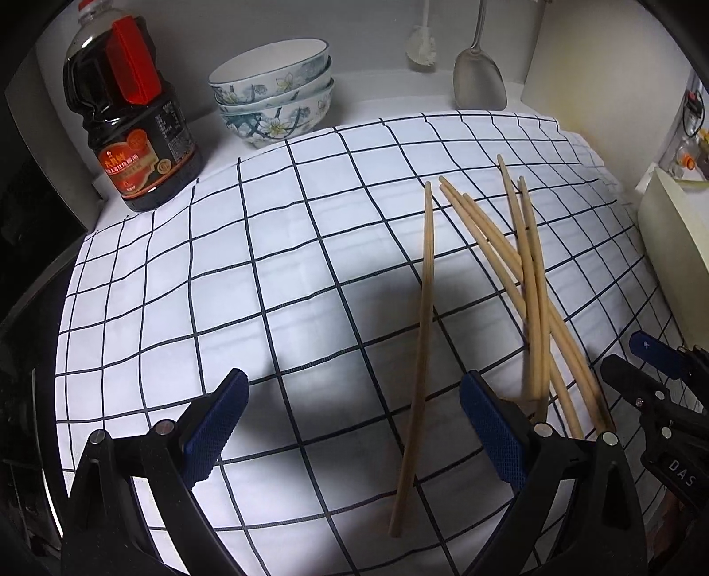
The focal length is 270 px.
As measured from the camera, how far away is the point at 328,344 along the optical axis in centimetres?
14.5

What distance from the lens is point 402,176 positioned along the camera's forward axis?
209mm

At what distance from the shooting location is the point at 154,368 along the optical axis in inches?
5.32

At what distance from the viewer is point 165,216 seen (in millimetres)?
195

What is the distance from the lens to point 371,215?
0.620 ft

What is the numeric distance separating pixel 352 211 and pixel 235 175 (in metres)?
0.110

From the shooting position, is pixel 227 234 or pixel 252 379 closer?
pixel 252 379

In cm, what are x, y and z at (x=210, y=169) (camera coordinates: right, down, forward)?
(-15.1, -13.4, 23.5)

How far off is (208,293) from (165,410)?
0.081m

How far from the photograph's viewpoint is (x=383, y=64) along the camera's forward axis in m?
0.266

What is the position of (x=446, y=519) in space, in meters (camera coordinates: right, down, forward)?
(0.047, 0.112, 0.097)

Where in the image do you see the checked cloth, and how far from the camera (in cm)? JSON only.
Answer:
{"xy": [274, 248], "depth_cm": 17.6}

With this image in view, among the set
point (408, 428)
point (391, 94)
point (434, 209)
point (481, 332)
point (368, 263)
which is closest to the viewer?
point (408, 428)

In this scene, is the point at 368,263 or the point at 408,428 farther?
the point at 368,263

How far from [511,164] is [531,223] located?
95 millimetres

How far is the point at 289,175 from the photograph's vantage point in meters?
0.201

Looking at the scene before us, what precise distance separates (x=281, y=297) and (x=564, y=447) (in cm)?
15.7

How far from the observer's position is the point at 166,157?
0.600 feet
